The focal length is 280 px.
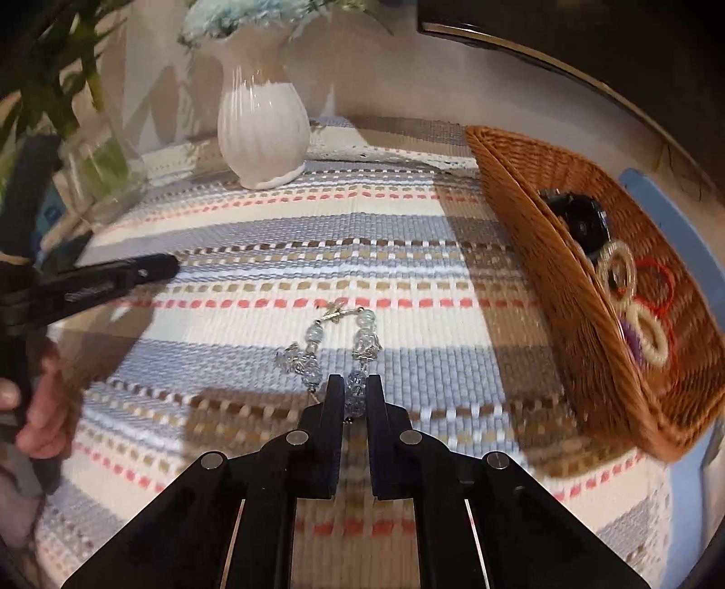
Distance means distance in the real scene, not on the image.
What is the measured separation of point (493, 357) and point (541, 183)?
0.727 feet

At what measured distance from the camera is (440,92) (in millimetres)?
267

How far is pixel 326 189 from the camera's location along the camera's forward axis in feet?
0.829

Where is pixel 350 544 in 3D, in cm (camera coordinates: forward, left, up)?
(8.9, 0.3, -10.1)

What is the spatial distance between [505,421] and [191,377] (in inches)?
6.84

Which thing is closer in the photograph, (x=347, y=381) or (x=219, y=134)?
(x=347, y=381)

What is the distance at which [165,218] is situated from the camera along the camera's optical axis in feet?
0.819

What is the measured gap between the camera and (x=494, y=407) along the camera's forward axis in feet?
0.408

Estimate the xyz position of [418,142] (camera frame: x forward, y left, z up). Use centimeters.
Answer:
(29.7, -7.7, 20.7)

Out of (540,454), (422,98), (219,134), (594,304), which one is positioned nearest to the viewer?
(594,304)

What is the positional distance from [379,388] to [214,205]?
257mm

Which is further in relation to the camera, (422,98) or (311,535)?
(422,98)

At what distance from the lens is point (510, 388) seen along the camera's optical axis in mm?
130

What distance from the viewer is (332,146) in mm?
292

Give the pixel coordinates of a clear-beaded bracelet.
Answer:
[317,353]

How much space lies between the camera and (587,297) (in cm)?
8.7

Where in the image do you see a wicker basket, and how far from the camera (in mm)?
[566, 290], 110 mm

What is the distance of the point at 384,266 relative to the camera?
0.613 ft

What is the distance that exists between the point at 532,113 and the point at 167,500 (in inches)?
19.01
